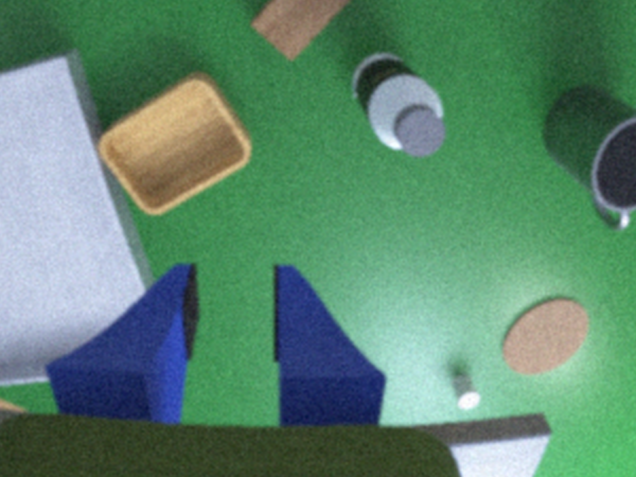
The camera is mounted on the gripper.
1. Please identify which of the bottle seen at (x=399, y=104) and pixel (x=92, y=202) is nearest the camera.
bottle seen at (x=399, y=104)
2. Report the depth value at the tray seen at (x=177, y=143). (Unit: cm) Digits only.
46.1
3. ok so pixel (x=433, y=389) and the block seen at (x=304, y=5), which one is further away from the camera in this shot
pixel (x=433, y=389)
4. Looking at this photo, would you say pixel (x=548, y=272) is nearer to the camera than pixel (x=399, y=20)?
No
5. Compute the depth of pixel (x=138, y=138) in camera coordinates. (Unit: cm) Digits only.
45.6
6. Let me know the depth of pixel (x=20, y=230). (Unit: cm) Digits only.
48.6
